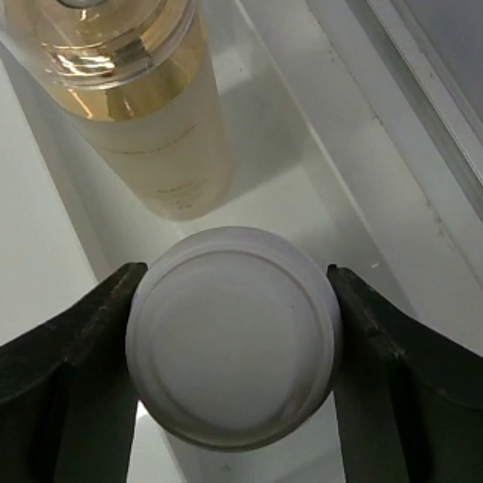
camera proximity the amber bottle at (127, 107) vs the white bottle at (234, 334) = the white bottle
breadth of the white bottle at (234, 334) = 0.040 m
